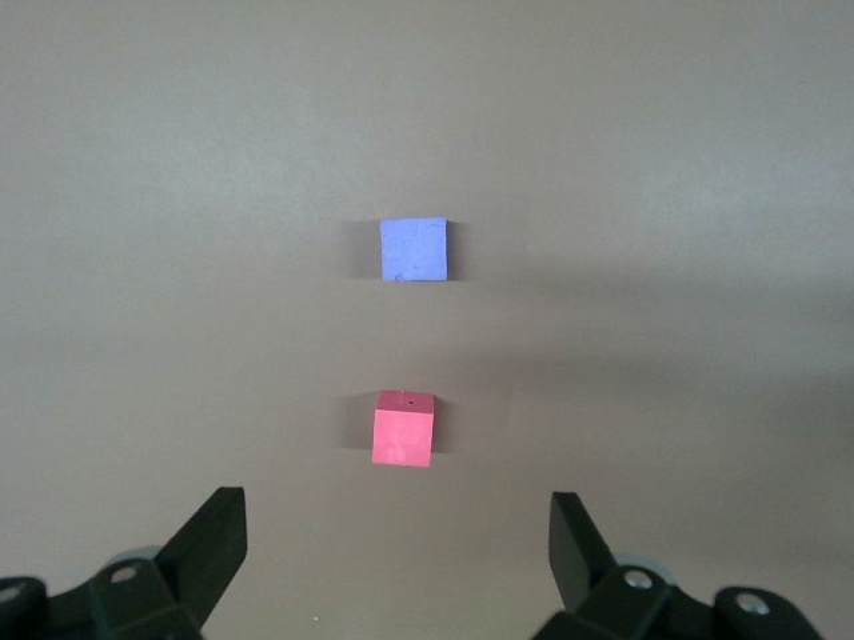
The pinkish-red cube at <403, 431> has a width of 6.1 cm.
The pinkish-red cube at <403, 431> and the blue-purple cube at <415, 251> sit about 18.3 cm from each other.
